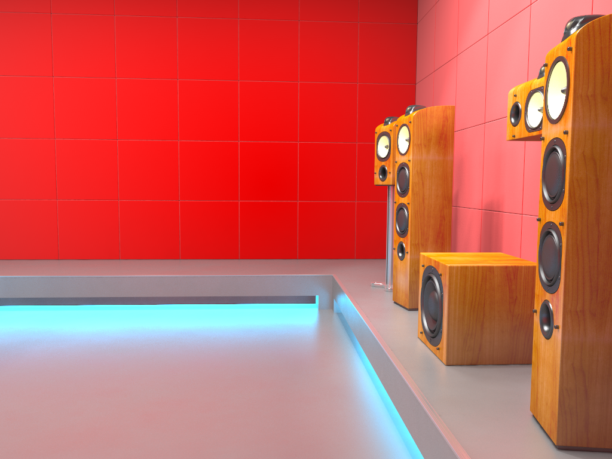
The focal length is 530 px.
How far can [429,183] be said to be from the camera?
267cm

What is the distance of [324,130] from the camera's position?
4490 mm

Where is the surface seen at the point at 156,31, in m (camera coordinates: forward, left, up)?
(4.33, 1.22, 1.62)

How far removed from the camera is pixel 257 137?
4459 mm

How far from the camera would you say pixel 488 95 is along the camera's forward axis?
118 inches

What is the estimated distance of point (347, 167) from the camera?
178 inches

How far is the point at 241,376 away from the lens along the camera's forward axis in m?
2.45

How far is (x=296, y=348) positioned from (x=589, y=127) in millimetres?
2022

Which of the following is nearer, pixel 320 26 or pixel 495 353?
pixel 495 353

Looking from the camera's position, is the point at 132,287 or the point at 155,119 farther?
the point at 155,119

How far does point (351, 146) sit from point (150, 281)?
78.7 inches

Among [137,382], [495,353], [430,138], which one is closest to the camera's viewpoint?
[495,353]

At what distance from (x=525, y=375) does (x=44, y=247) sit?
12.9 ft

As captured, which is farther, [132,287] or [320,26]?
[320,26]

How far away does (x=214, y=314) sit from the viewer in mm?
3626

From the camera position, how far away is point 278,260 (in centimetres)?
447

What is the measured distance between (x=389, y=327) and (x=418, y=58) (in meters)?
2.82

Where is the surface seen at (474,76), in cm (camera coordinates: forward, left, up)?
(322, -102, 93)

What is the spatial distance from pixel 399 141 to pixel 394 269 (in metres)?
0.69

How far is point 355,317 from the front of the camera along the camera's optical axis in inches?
108

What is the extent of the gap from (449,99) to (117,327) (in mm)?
2661

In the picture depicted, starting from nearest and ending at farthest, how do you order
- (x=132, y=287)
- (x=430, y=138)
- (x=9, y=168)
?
(x=430, y=138)
(x=132, y=287)
(x=9, y=168)

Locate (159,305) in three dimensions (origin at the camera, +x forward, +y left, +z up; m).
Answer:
(3.90, 1.07, -0.56)
